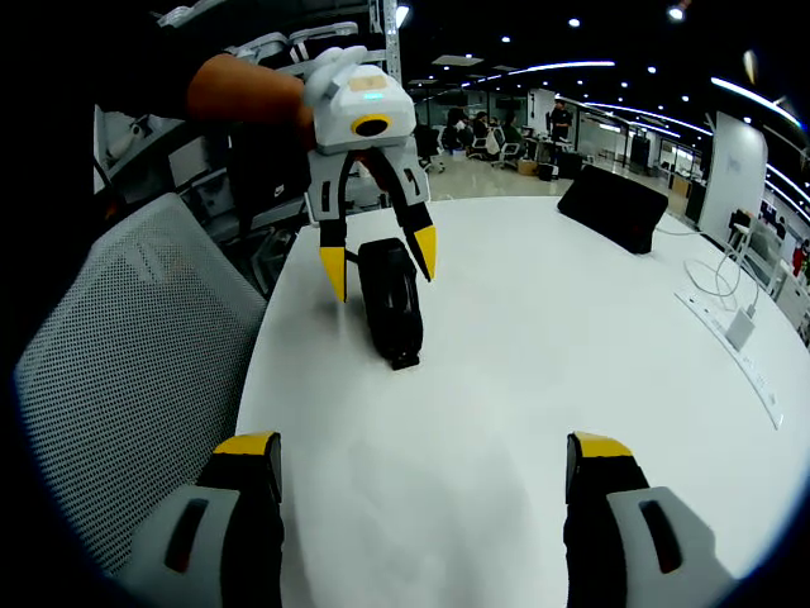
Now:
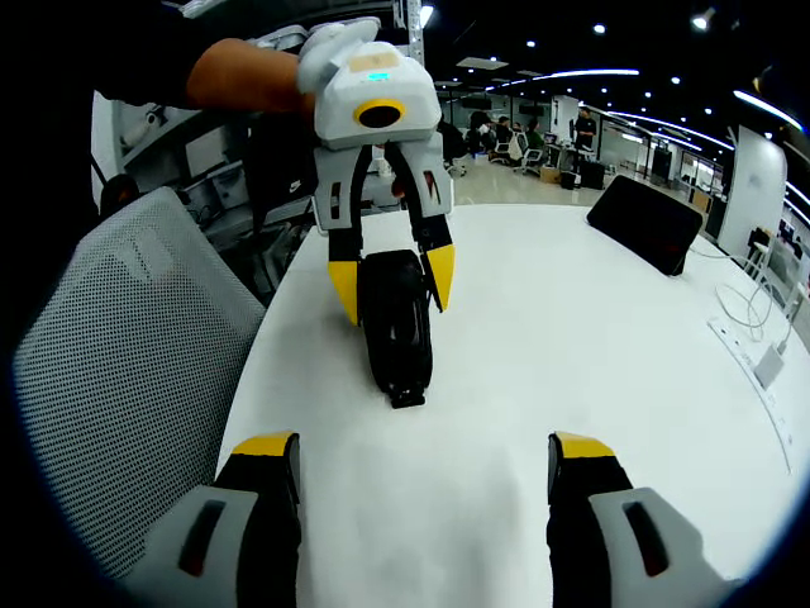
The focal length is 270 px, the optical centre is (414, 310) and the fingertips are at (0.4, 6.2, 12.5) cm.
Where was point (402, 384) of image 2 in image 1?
[399, 347]
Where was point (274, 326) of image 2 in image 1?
[276, 315]
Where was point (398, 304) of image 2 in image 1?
[390, 277]
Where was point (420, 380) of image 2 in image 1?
[414, 342]
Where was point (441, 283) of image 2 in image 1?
[427, 255]
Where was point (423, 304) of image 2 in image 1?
[412, 276]
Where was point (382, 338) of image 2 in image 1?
[380, 307]
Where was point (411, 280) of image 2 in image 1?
[400, 259]
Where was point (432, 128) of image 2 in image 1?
[408, 134]
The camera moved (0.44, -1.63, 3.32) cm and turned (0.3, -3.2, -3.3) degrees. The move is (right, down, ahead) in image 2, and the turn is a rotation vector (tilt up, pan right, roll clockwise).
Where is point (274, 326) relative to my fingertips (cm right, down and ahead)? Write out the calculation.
Same point in image 1: (276, 315)
Lens distortion: small
Without the rotation = (276, 315) rotated by (-0.3, 3.2, 3.3) degrees = (294, 309)
Parallax in x = 294 − 274 = 20 px
Pixels from centre = 294 − 414 = -120 px
Depth = (focal length × move right − pixels from centre × move ahead) / parallax = (270 × 0.44 − (-120) × 3.32) / 20 = (118.8 − (-398.4)) / 20 = 517.2 / 20 = 25.9 cm
Right of the camera ≈ -15.0 cm
Down from the camera ≈ 1.6 cm
From the fingertips = (right, down, depth) − fingertips = (-15.0, 1.6, 25.9) − (0.4, 6.2, 12.5) = (-15.4, -4.6, 13.4) cm
Between the fingers? no
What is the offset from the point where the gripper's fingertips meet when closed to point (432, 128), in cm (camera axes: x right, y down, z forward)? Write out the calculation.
Same point in image 1: (408, 134)
Lens distortion: too large to triangulate
Depth ≈ 13.5 cm
Right of the camera ≈ 1.0 cm
Down from the camera ≈ -11.0 cm
From the fingertips = (right, down, depth) − fingertips = (1.0, -11.0, 13.5) − (0.4, 6.2, 12.5) = (0.6, -17.2, 1.0) cm
Between the fingers? no
